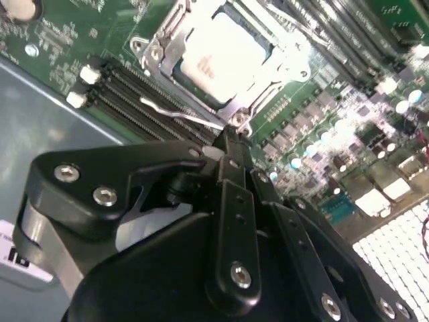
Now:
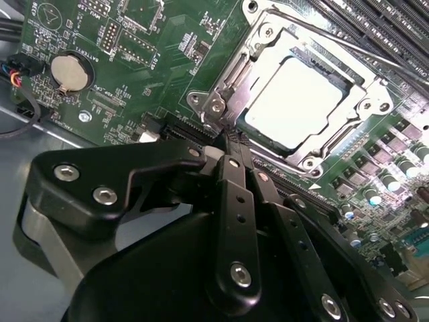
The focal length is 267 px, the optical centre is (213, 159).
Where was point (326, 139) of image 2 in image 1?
[253, 98]
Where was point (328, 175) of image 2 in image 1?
[256, 136]
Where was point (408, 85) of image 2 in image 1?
[322, 56]
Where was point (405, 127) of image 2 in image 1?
[320, 94]
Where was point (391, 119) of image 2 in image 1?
[310, 87]
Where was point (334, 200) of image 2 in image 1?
[262, 162]
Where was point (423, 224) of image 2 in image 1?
[335, 189]
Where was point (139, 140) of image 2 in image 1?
[80, 74]
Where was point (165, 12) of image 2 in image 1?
out of view
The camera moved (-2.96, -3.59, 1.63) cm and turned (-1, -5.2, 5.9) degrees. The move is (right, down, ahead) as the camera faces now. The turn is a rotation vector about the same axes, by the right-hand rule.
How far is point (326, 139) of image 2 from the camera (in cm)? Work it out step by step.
Same point in image 1: (253, 98)
Lens distortion: small
With the camera's turn undone = (253, 98) rotated by (1, 5.2, -5.9) degrees = (271, 87)
Parallax in x = 271 − 326 = -55 px
Pixels from centre = 271 − 213 = 58 px
Depth = (focal length × move right − pixels from centre × move ahead) ÷ parallax = (267 × (-2.96) − 58 × 1.63) ÷ (-55) = (-790.32 − 94.54) ÷ (-55) = -884.86 ÷ (-55) = 16.1 cm
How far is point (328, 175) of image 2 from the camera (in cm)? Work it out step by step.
Same point in image 1: (256, 136)
Lens distortion: small
With the camera's turn undone = (256, 136) rotated by (1, 5.2, -5.9) degrees = (278, 125)
Parallax in x = 278 − 328 = -50 px
Pixels from centre = 278 − 213 = 65 px
Depth = (focal length × move right − pixels from centre × move ahead) ÷ parallax = (267 × (-2.96) − 65 × 1.63) ÷ (-50) = (-790.32 − 105.95) ÷ (-50) = -896.27 ÷ (-50) = 17.9 cm
